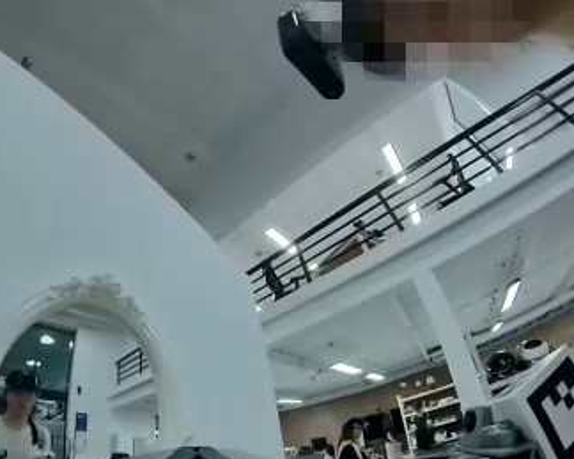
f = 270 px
Give me the range from the camera to point <2, 328>.
a) 0.33 m
b) 1.26 m
c) 0.64 m
Answer: a)
Give me the range from the camera to point <167, 137>.
a) 2.07 m
b) 2.97 m
c) 4.24 m
Answer: c)
Give me the range from the camera to point <342, 264>.
a) 6.86 m
b) 3.42 m
Answer: b)
Give me the range from the camera to point <227, 365>.
a) 0.57 m
b) 0.91 m
Answer: b)
